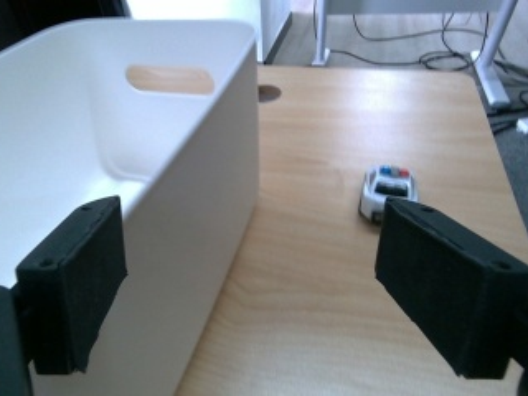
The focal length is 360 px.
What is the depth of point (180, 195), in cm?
16.4
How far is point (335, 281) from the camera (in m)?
0.256
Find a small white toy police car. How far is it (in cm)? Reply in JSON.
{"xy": [388, 182], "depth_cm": 27.7}
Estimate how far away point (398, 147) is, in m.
0.358
